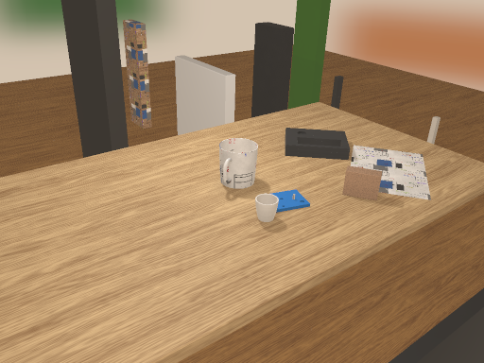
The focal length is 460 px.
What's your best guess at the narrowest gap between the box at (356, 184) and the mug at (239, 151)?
22.7 cm

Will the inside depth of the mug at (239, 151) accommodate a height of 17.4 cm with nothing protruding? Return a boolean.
False

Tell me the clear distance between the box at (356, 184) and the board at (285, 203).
10.8 cm

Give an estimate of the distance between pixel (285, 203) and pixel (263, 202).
6.9 cm

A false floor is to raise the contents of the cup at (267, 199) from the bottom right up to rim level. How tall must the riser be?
4.7 cm

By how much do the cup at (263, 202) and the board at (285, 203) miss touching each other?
1.2 cm

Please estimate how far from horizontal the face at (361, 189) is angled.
90°

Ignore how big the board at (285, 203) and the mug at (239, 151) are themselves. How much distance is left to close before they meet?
6.1 cm

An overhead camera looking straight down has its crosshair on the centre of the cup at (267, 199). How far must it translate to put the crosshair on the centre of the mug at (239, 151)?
19.3 cm

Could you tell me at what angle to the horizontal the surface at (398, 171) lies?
0°

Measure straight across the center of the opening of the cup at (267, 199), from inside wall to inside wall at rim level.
4.8 cm

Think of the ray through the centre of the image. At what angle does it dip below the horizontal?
28°

